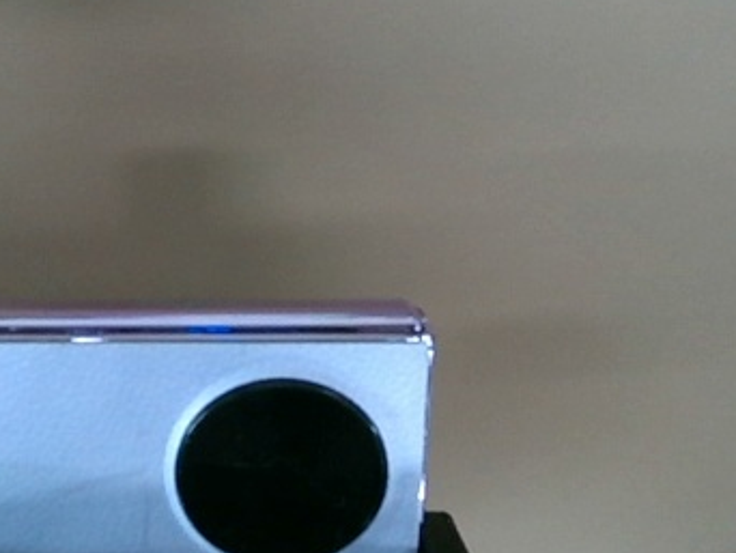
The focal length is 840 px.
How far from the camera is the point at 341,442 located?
12.9 cm

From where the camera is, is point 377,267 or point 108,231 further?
point 377,267

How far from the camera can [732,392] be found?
1.237 feet

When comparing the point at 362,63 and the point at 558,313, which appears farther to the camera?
the point at 558,313

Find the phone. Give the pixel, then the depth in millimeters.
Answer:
(69, 450), 125 millimeters

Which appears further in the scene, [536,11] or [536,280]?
[536,280]

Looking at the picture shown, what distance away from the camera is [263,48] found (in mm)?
235

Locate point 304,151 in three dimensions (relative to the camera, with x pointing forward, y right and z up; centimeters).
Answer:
(25.6, -2.0, 3.9)

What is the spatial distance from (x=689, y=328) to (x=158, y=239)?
21.5 centimetres

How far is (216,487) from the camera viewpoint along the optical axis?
0.13 metres

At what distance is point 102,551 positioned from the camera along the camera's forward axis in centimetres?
13.0

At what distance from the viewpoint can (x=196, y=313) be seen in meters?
0.13

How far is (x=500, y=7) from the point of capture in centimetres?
25.3

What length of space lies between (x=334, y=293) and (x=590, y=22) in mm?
119

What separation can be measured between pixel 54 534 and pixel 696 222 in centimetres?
26.4

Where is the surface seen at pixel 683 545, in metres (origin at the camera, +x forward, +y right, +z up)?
(0.422, 0.145, -0.125)

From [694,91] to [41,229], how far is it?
0.714 ft

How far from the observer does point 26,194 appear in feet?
0.76
